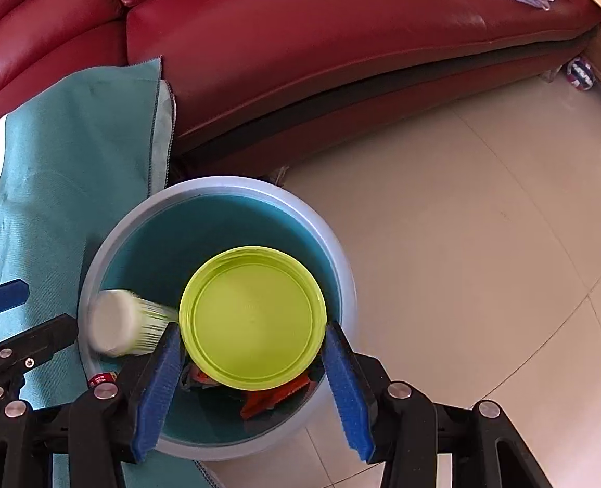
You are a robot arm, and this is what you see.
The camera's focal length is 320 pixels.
### If you measured straight from the spot at (111, 14) to the green lid seen at (253, 319) with a ruler, what would you get?
1: 96.0 cm 2: 138.9 cm
1

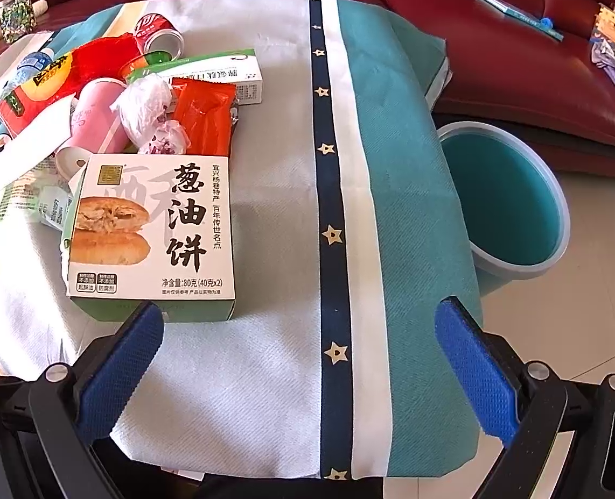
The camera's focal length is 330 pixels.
### If you measured straight from the spot at (560, 205) to the teal bin seen at (503, 197) with a ruler, what would you get?
1: 11.7 cm 2: 23.7 cm
1

